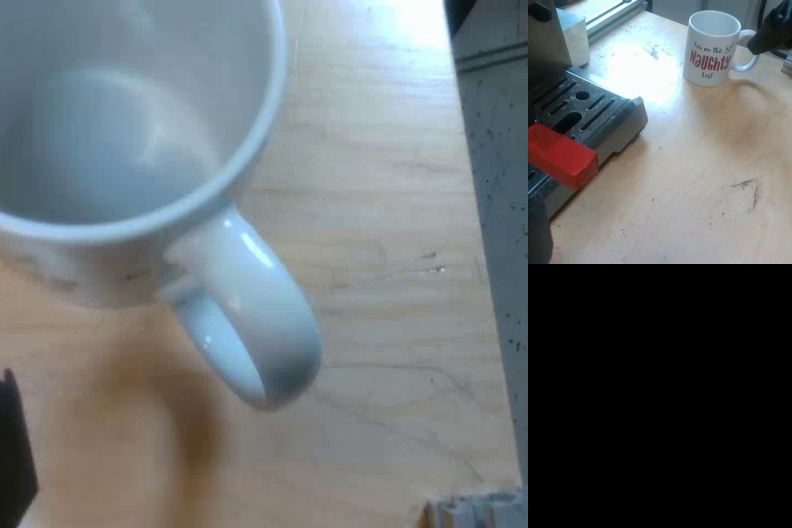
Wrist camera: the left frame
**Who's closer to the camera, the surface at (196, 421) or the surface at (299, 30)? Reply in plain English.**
The surface at (196, 421) is closest.

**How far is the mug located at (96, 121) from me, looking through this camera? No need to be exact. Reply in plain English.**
Maybe 225 millimeters.

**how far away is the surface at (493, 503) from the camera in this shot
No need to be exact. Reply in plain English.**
The camera is 212 millimeters from the surface at (493, 503).

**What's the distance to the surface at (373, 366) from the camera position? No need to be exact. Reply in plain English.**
Approximately 225 millimeters.

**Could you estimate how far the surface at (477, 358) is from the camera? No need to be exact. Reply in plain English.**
Approximately 231 millimeters.

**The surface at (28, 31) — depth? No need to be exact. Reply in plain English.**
Around 195 millimeters.

